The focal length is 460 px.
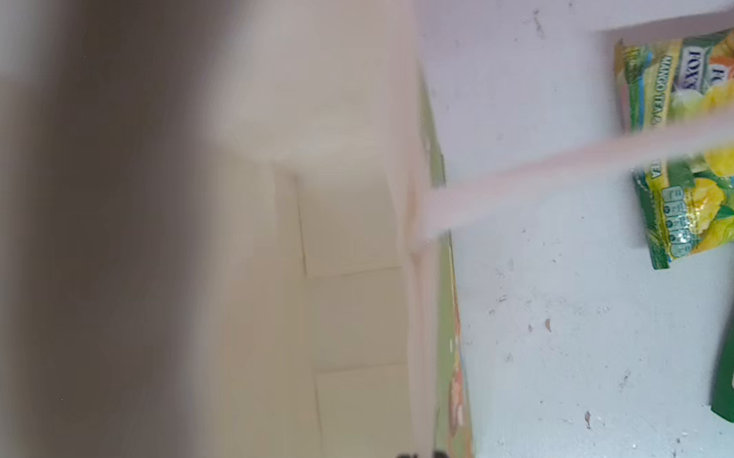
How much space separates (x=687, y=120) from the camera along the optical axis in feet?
0.84

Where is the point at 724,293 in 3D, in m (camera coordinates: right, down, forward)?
(0.232, 0.039, 0.277)

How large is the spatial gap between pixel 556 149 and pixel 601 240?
0.219 feet

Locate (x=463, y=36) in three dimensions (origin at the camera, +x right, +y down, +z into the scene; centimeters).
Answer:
(7.4, -13.4, 33.6)

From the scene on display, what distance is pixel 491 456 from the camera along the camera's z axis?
321mm

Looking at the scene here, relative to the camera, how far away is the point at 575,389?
0.999 ft

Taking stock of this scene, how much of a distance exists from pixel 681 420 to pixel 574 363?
73 millimetres

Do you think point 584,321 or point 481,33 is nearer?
point 584,321

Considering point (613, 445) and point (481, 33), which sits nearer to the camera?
point (613, 445)

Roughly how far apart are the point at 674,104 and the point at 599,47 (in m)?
0.07

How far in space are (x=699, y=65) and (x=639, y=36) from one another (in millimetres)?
56

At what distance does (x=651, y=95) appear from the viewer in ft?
0.87

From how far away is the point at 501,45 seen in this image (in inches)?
12.88

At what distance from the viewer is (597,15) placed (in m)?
0.31

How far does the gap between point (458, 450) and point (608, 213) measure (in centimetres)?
17.6

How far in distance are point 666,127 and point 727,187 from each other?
48mm

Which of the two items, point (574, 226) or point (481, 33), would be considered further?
point (481, 33)

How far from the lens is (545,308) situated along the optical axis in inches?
12.29

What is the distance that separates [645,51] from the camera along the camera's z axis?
271mm

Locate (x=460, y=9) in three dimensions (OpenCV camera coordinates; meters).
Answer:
(0.071, -0.153, 0.338)

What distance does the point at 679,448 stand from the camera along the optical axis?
0.931 feet
